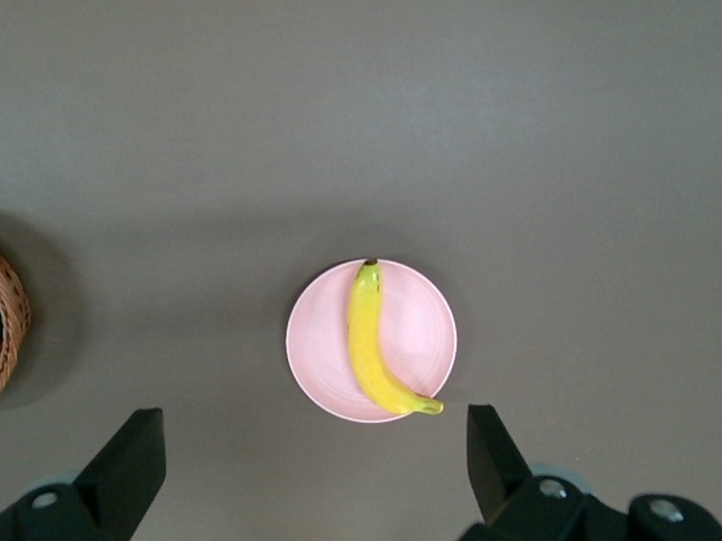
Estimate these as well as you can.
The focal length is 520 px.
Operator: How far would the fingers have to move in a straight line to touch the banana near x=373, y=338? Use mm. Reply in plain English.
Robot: Distance is 438 mm.
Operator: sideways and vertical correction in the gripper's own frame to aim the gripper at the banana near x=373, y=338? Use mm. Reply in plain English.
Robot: It's 42 mm right and 117 mm down in the gripper's frame.
